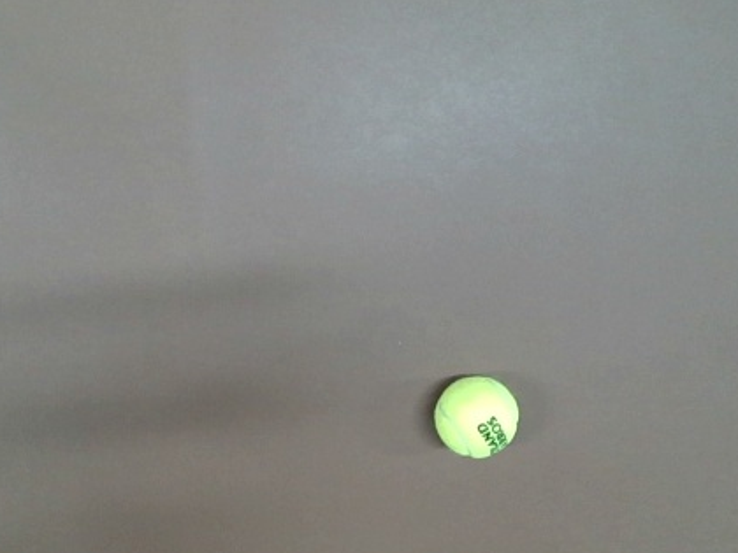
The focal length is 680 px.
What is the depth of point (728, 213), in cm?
56.2
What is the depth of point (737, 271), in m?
0.57
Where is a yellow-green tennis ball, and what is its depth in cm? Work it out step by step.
Location: (478, 409)
Edges: (434, 416), (517, 416)
Apparent size = 517 - 434 = 83 px
Physical size ≈ 6.7 cm
Depth = focal length * physical size / apparent size = 680 * 6.7 / 83 = 54.9 cm
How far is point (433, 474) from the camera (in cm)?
62.2
